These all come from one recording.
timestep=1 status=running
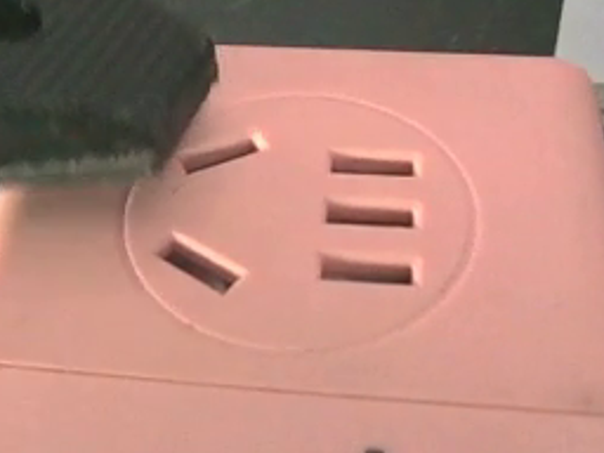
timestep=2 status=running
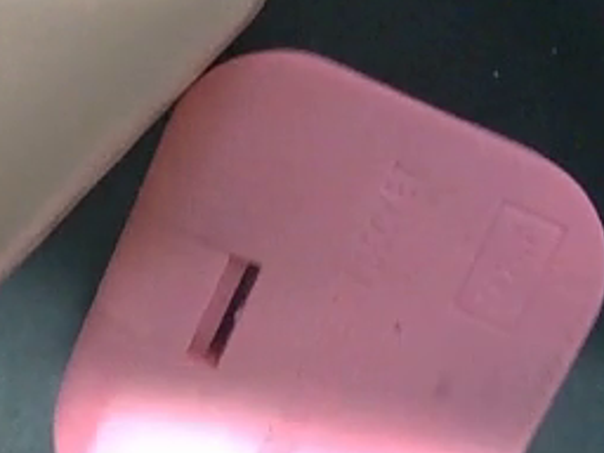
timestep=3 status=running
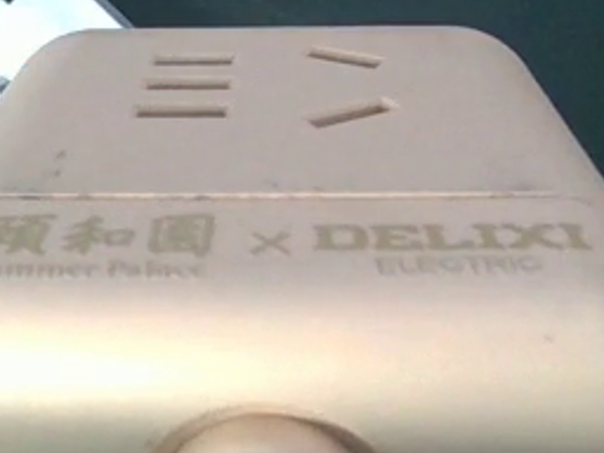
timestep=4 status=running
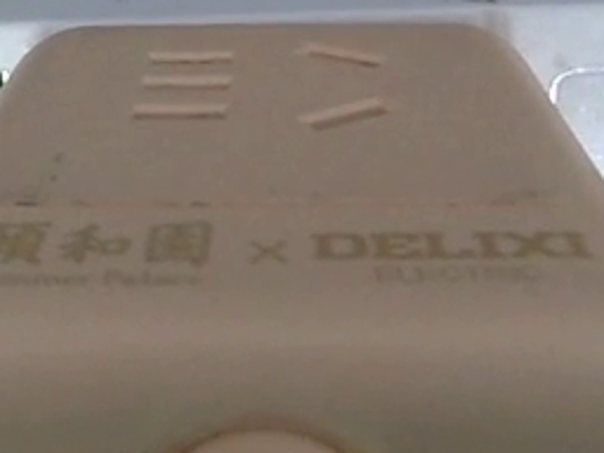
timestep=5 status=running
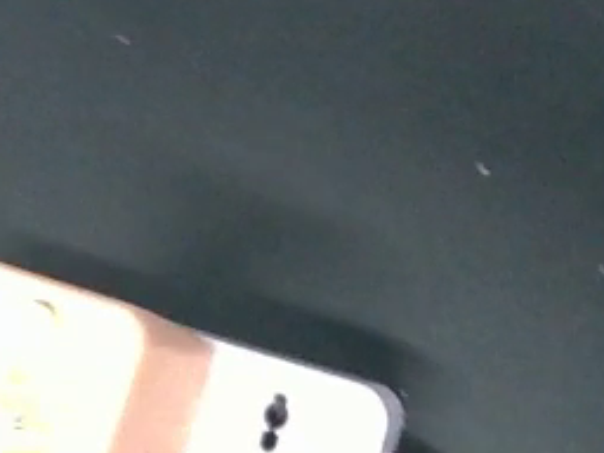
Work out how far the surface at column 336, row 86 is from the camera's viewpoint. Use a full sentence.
The surface at column 336, row 86 has a depth from the camera of 311 mm.

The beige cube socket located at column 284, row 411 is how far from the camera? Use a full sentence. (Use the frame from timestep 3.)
From where the picture was taken, the beige cube socket located at column 284, row 411 is about 55 mm away.

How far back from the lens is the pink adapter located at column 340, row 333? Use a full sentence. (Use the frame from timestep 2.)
The range from the camera to the pink adapter located at column 340, row 333 is 112 mm.

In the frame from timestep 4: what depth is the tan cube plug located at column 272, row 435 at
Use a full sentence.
Relative to the camera, the tan cube plug located at column 272, row 435 sits at a depth of 55 mm.

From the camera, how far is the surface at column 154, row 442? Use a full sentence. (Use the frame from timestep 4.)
From the look of it, the surface at column 154, row 442 is 56 mm from the camera.

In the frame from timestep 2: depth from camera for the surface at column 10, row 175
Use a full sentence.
Along the camera's viewing axis, the surface at column 10, row 175 is 69 mm out.

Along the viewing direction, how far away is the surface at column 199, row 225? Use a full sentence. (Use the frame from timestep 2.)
In camera coordinates, the surface at column 199, row 225 has a depth of 111 mm.

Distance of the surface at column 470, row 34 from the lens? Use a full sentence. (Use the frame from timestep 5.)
The camera is separated from the surface at column 470, row 34 by 303 mm.

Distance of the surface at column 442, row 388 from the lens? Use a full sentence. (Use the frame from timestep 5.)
Seen from the camera, the surface at column 442, row 388 lies at a depth of 286 mm.

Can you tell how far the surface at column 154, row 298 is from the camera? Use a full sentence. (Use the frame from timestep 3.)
The range from the camera to the surface at column 154, row 298 is 56 mm.

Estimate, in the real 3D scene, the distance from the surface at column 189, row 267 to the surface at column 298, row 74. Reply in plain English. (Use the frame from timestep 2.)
Straight-line distance, the surface at column 189, row 267 to the surface at column 298, row 74: 26 mm.

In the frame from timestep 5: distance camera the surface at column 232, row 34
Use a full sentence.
The camera is separated from the surface at column 232, row 34 by 324 mm.

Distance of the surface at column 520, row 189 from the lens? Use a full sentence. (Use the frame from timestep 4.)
In camera coordinates, the surface at column 520, row 189 has a depth of 68 mm.

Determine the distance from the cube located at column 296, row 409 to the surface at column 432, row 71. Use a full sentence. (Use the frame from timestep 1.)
The direct distance between the cube located at column 296, row 409 and the surface at column 432, row 71 works out to 46 mm.

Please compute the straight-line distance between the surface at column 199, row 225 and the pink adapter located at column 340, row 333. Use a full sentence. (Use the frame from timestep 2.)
distance from the surface at column 199, row 225 to the pink adapter located at column 340, row 333 is roughly 21 mm

